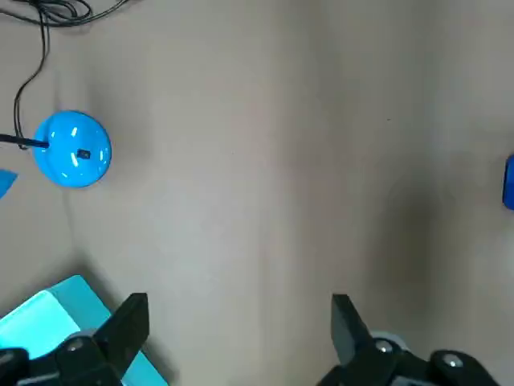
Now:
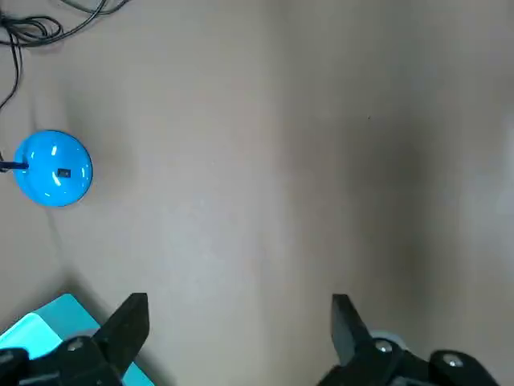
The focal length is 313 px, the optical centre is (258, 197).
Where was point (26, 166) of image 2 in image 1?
[46, 145]
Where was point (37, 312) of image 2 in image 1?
[48, 290]
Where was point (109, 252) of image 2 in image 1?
[122, 235]
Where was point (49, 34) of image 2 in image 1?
[78, 15]
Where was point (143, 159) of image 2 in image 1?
[162, 146]
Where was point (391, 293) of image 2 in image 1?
[398, 295]
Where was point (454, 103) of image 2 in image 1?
[473, 110]
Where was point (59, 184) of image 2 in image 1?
[76, 165]
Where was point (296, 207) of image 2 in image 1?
[310, 203]
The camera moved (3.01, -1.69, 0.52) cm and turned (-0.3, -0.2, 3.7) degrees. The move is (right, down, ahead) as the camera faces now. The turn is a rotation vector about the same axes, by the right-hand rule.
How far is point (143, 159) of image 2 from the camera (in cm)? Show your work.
Same point in image 1: (162, 146)
Lens distortion: small
Without the rotation = (162, 146) rotated by (0.3, 0.2, -3.7) degrees = (160, 151)
Parallax in x = 160 − 143 = 17 px
Pixels from centre = 160 − 258 = -98 px
Depth = (focal length × move right − pixels from centre × move ahead) / parallax = (313 × 3.01 − (-98) × 0.52) / 17 = (942.13 − (-50.96)) / 17 = 993.09 / 17 = 58.4 cm
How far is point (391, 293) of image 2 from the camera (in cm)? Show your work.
Same point in image 1: (398, 295)
Lens distortion: small
Without the rotation = (398, 295) rotated by (0.3, 0.2, -3.7) degrees = (405, 284)
Parallax in x = 405 − 391 = 14 px
Pixels from centre = 405 − 258 = 147 px
Depth = (focal length × move right − pixels from centre × move ahead) / parallax = (313 × 3.01 − 147 × 0.52) / 14 = (942.13 − 76.44) / 14 = 865.69 / 14 = 61.8 cm
